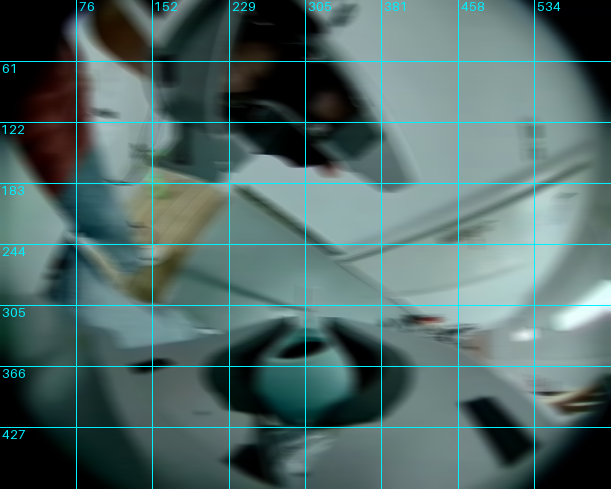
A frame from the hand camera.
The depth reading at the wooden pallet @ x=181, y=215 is 0.79 m.
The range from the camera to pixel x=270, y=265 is 0.96 m.
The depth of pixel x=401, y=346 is 0.05 m.
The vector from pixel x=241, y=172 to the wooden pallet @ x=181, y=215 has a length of 0.50 m.
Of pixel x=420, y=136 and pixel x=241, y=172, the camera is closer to pixel x=420, y=136.
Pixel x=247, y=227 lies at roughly 0.97 m from the camera.
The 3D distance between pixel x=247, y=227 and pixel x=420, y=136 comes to 1.18 m.
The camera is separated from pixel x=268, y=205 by 1.05 m.
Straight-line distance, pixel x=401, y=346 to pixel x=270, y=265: 0.96 m.
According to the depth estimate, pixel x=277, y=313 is 0.87 m from the camera.
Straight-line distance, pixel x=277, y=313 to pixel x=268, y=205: 0.77 m.
